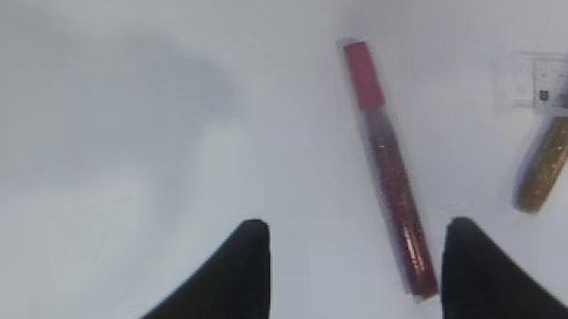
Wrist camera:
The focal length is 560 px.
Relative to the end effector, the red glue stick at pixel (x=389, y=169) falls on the right.
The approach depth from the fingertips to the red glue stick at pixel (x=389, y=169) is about 13.8 cm.
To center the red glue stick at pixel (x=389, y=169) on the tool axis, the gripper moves 1.7 cm to the right and 4.9 cm down.
